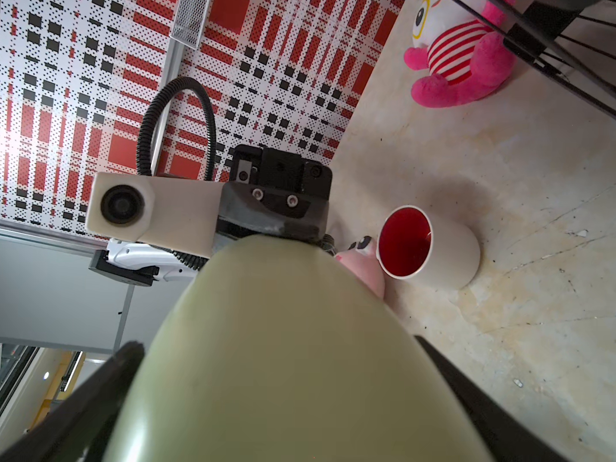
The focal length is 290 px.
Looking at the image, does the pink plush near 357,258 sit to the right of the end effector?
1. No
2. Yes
2. Yes
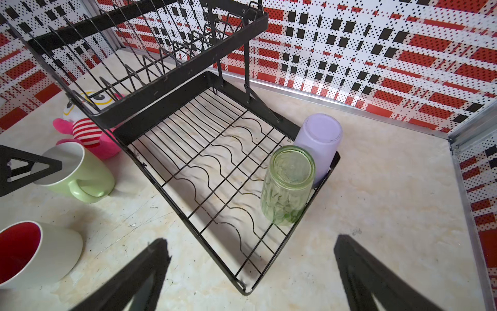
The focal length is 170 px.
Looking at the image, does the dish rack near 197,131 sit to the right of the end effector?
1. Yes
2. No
2. No
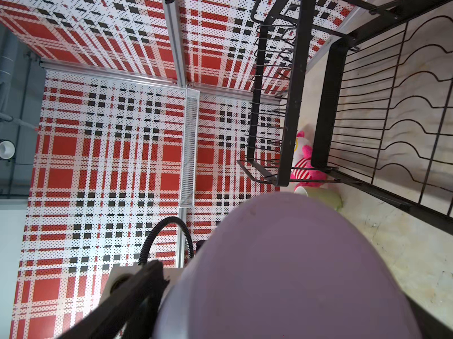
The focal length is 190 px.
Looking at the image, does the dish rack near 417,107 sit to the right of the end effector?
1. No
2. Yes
2. Yes
